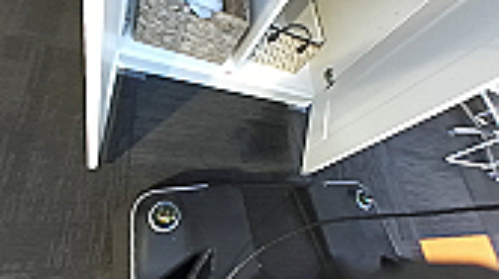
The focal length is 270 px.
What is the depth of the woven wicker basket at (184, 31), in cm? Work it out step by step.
Real size ≈ 33.4 cm
Endpoints: (135, 31), (245, 31)
Apparent size = 245 - 135 = 110 px
Depth = focal length × real size / apparent size = 270 × 33.4 / 110 = 82.0 cm
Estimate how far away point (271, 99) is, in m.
1.135
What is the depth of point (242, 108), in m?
1.038
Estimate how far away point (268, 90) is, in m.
1.072
